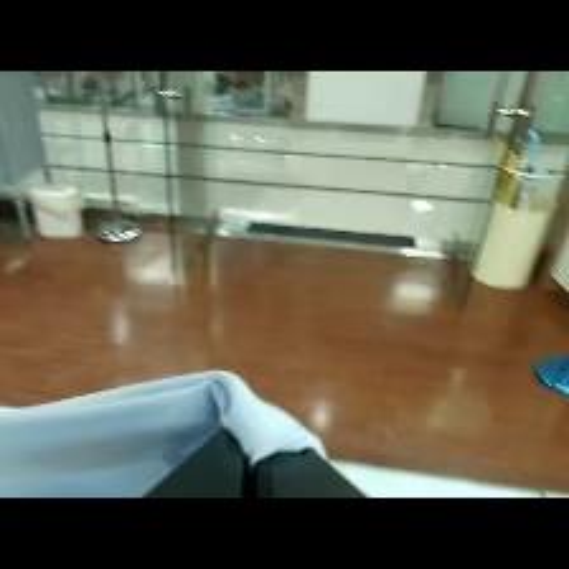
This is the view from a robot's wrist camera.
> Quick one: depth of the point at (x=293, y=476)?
143 millimetres.
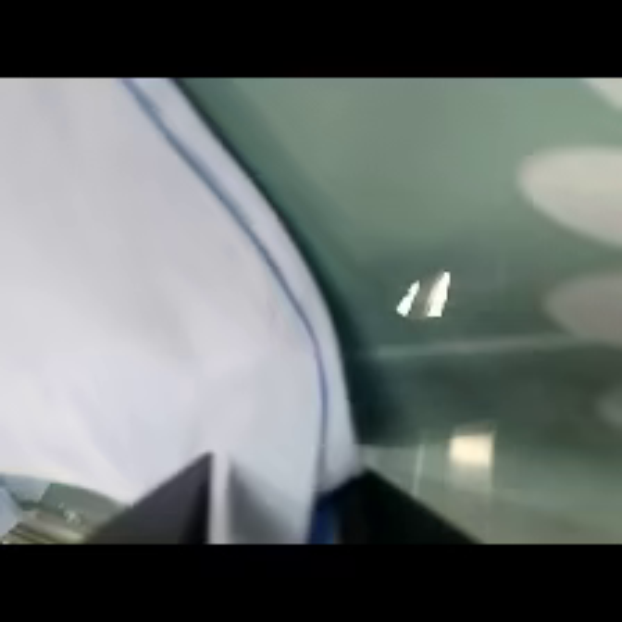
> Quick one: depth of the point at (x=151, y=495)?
152 millimetres.
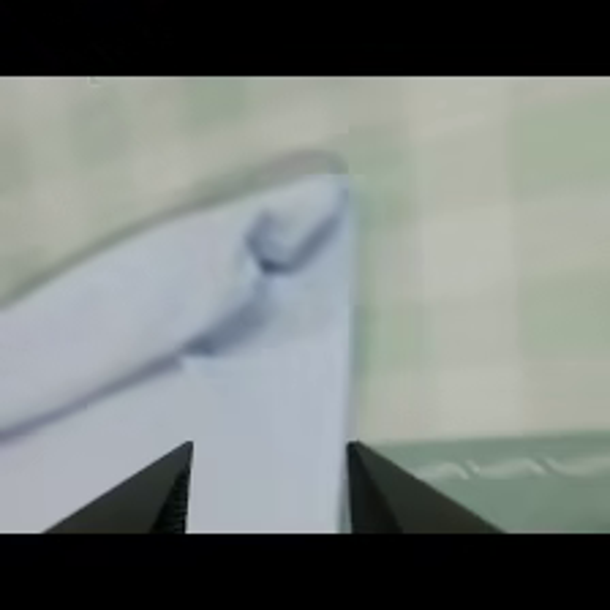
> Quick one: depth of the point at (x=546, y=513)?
313 millimetres.
